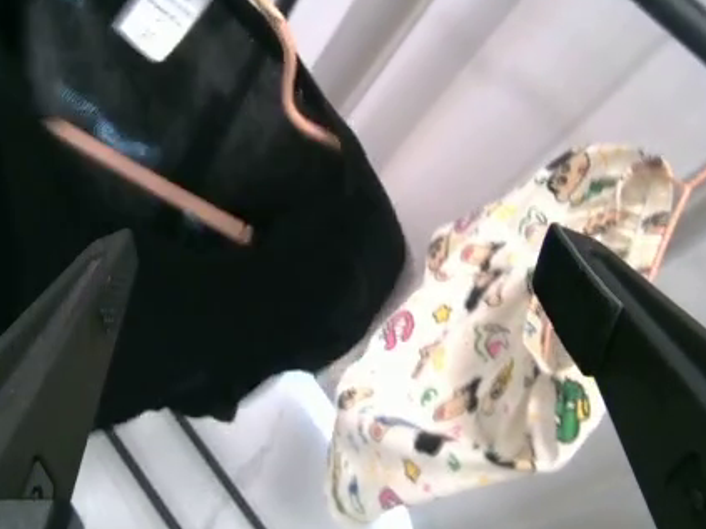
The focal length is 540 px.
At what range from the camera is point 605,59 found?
0.852 meters

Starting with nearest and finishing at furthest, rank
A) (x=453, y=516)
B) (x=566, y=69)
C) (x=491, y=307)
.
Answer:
(x=491, y=307), (x=566, y=69), (x=453, y=516)

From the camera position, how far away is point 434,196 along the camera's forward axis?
1.125 meters

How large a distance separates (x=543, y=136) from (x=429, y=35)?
0.285m

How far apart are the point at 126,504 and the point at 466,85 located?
104.4 centimetres

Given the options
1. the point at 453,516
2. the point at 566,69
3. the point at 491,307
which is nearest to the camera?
the point at 491,307

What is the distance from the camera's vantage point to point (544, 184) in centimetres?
62.2

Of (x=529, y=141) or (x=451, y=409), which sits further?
(x=529, y=141)

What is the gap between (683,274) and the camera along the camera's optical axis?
2.866 ft

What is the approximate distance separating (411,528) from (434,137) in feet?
3.063

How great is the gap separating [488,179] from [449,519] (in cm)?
81.4

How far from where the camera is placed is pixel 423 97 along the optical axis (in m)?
1.068

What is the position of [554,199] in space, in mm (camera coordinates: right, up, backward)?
(214, 70, -596)

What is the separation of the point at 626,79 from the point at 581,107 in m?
0.076

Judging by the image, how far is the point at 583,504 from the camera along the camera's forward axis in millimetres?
1103

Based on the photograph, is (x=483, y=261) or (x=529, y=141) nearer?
(x=483, y=261)

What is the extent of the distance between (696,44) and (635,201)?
0.430ft

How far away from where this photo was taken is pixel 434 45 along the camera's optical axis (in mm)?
1018

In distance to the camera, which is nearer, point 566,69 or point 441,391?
point 441,391

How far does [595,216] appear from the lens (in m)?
0.513

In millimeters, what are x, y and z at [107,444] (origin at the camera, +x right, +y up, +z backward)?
(-510, -376, -1075)

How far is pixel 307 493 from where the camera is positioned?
126.2cm

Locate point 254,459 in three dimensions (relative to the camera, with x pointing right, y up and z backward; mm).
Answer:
(-229, -452, -1236)
